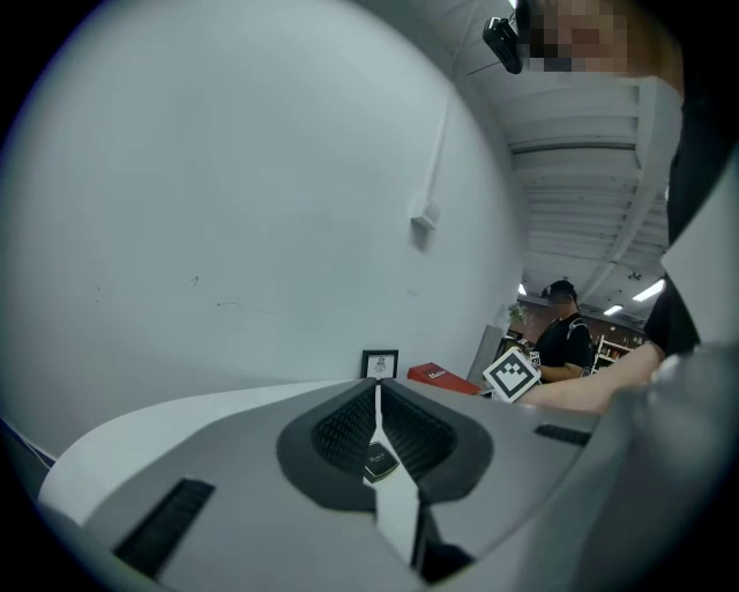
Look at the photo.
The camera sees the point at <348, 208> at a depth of 40.4 cm.
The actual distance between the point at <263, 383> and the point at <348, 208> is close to 48.1 cm.
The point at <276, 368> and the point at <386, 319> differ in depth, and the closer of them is the point at <276, 368>.
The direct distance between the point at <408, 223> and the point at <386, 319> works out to 31.4 cm.
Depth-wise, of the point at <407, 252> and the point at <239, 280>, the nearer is the point at <239, 280>.
